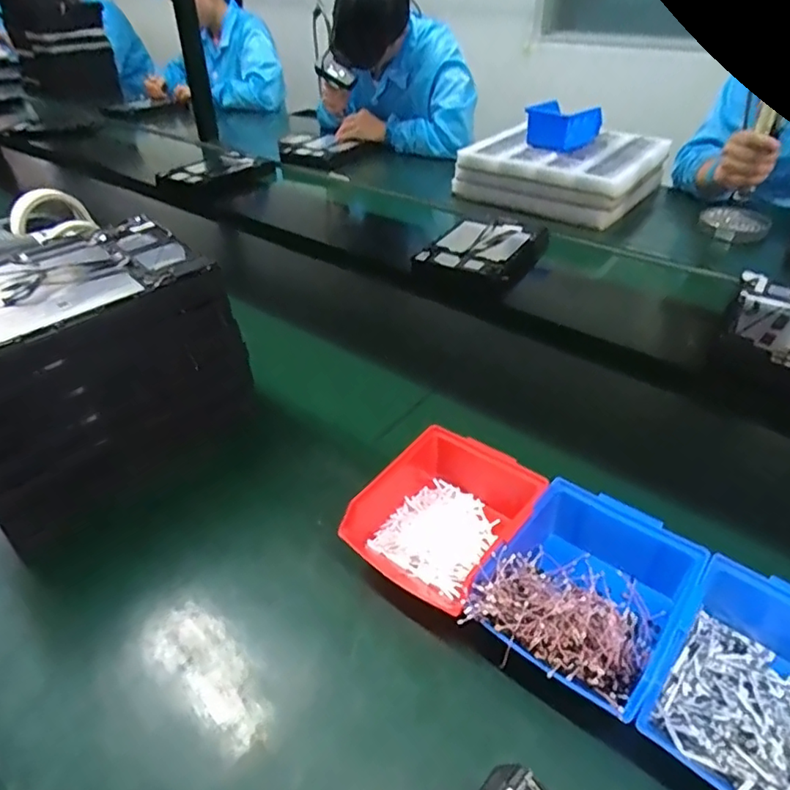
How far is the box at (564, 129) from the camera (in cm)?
114.0
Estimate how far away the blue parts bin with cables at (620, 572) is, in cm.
41.2
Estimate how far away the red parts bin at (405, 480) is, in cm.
48.0
